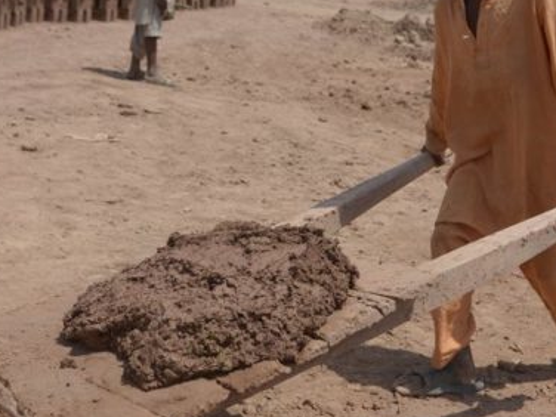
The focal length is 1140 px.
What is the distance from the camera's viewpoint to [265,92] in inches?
403

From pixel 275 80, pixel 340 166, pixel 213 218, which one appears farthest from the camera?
pixel 275 80

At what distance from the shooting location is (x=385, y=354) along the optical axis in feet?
13.8

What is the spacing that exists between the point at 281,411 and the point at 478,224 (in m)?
0.88

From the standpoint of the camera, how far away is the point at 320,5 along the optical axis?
2365 centimetres

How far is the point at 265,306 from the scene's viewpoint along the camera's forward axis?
2.62 metres

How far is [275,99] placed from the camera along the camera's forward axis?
9.93m

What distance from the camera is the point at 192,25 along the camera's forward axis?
15902 millimetres

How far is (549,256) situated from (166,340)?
168 centimetres

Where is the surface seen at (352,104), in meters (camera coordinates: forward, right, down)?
(10.17, 0.67, -0.93)

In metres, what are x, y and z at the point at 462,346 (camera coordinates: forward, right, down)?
(3.76, 0.61, 0.46)

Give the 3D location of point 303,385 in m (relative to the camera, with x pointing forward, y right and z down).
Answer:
(3.81, 0.09, 0.59)

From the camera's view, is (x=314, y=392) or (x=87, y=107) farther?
(x=87, y=107)

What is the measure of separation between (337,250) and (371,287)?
18 centimetres

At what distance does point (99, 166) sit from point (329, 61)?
6.87 meters

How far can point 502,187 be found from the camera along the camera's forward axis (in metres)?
3.64

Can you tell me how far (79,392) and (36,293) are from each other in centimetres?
191

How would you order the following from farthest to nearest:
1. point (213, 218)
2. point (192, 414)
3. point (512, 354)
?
point (213, 218) → point (512, 354) → point (192, 414)

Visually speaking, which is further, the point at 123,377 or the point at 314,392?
the point at 314,392

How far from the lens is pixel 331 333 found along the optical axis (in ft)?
8.70

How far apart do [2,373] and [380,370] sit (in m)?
1.80

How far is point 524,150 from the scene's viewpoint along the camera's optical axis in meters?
3.60

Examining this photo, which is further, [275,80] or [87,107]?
[275,80]
